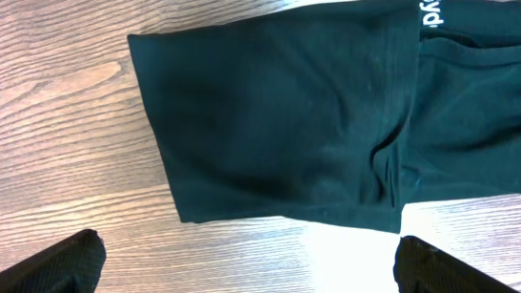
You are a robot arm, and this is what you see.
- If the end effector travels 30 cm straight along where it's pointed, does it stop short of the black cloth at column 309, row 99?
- no
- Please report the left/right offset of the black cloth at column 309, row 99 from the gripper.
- 49 mm right
